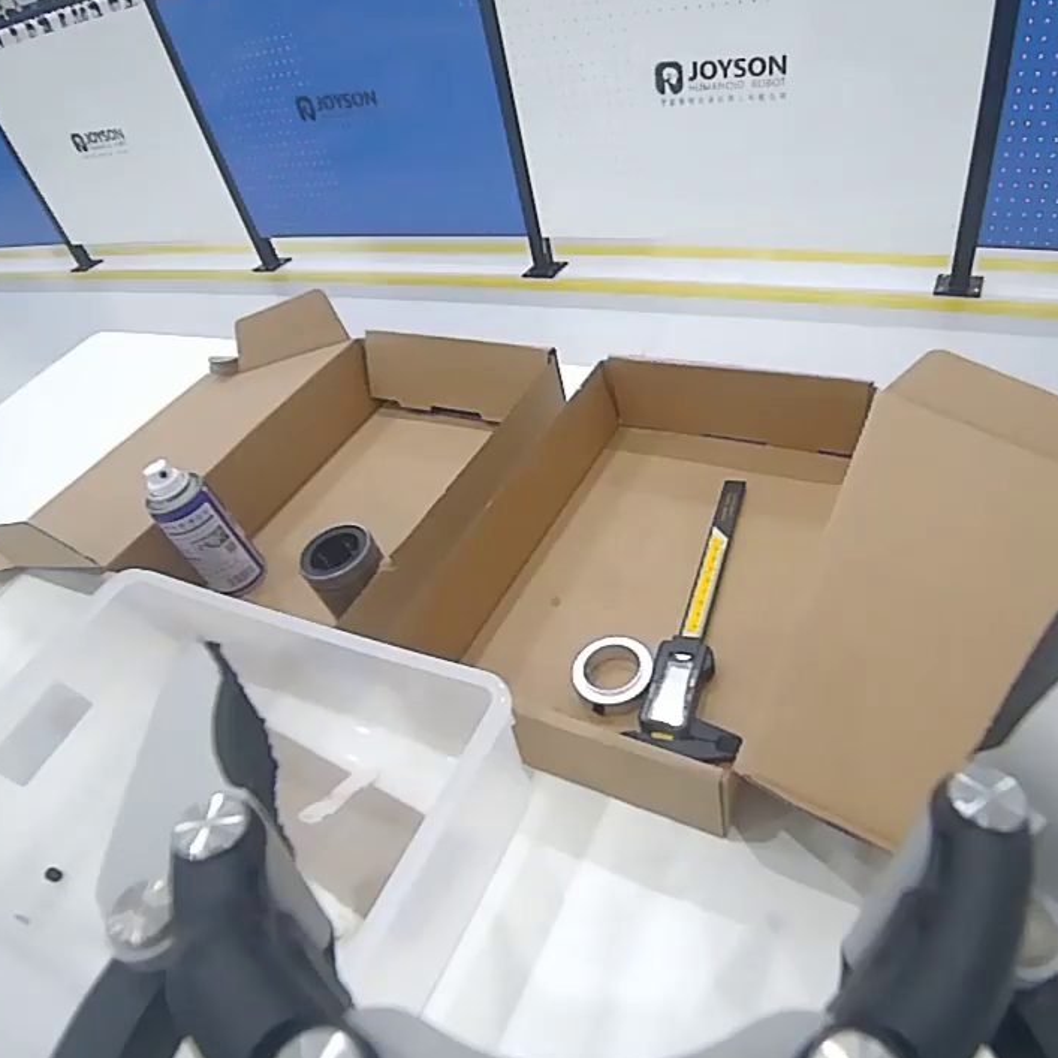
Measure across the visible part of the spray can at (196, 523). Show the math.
Real size ≈ 11.4 cm
Endpoints: (150, 465), (249, 589)
Apparent size = √((249 − 150)² + (589 − 465)²) = 159 px
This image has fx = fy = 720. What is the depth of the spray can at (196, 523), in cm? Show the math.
Depth = focal length × real size / apparent size = 720 × 11.4 / 159 = 51.6 cm
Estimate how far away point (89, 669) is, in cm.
43.1
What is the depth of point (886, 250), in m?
2.258
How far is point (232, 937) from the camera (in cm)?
7.1
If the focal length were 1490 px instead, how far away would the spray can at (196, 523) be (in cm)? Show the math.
Depth = focal length × real size / apparent size = 1490 × 11.4 / 159 = 106.8 cm
